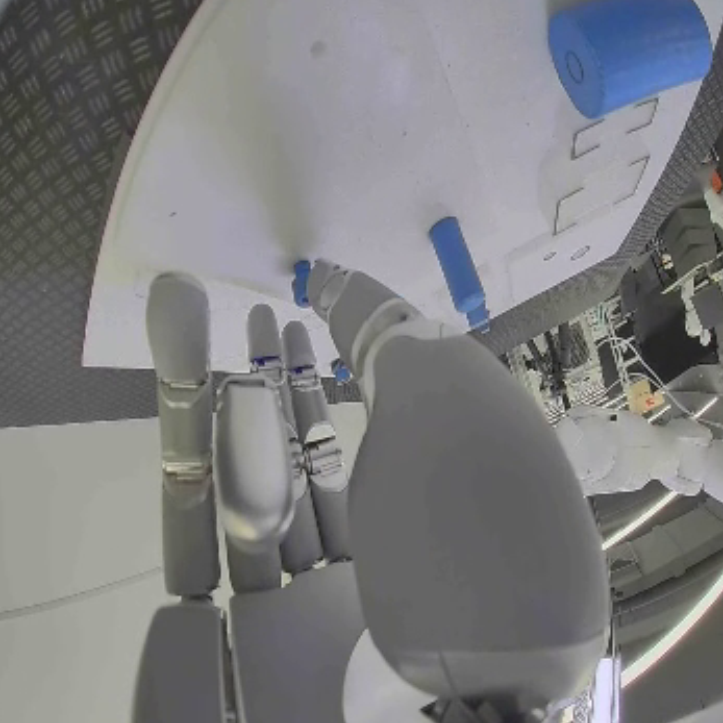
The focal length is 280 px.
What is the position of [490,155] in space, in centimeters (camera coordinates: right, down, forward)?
(6.0, -8.1, 11.3)

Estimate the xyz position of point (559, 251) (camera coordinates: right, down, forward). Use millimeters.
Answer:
(182, -86, 214)

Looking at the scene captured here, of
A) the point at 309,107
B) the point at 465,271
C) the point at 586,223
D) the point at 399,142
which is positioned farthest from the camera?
the point at 586,223

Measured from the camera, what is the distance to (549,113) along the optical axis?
93 mm

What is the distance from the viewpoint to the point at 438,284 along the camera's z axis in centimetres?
21.1

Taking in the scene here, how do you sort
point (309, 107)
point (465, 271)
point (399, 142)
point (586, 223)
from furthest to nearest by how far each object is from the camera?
point (586, 223)
point (465, 271)
point (399, 142)
point (309, 107)

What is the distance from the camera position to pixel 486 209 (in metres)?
0.146

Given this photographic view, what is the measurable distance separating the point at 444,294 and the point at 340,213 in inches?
5.67

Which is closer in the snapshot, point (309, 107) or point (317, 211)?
point (309, 107)

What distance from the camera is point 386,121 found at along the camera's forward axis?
84mm

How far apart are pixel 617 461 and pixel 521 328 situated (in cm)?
26.8

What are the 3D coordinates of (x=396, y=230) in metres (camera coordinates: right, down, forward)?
(0.018, -0.054, 0.138)

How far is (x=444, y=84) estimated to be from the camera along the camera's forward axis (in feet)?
0.249

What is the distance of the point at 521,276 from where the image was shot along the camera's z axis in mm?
249

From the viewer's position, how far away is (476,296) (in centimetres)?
12.8

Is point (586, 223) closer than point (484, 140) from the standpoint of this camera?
No

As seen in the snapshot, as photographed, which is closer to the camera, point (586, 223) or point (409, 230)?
point (409, 230)

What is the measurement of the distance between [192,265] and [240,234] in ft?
0.087

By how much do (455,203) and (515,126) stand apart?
4.4 cm

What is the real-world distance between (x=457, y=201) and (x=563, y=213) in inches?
3.04

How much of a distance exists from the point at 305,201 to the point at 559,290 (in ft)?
1.331

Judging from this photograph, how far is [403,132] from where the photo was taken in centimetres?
9.0

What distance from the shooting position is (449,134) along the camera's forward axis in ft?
0.314
